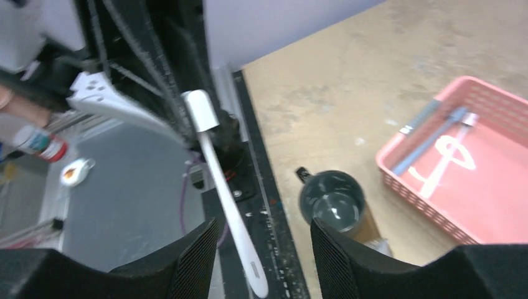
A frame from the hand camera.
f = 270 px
If you want to line up with the tray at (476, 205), is it a left or a right move? right
Figure out the distance from the fingertips to the white toothbrush at (197, 99). Report lengths in inches. Just the number. 3.4
What's the along-axis gap between the gripper tips and the tray? Report lengths in inches. Just the number. 6.4
